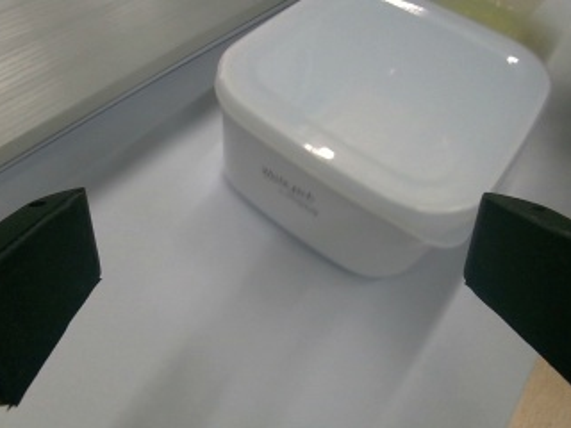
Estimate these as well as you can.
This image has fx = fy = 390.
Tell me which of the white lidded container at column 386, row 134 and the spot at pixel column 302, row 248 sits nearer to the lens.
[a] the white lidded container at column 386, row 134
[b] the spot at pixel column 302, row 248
a

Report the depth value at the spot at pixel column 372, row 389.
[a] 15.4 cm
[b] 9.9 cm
a

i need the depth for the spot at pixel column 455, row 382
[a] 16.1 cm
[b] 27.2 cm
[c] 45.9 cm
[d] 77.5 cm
a

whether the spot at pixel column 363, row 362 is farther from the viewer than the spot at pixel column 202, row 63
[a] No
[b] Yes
a

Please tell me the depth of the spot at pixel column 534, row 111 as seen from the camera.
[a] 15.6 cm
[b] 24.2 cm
a

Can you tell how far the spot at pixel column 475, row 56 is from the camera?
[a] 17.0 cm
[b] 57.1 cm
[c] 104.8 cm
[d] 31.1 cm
a

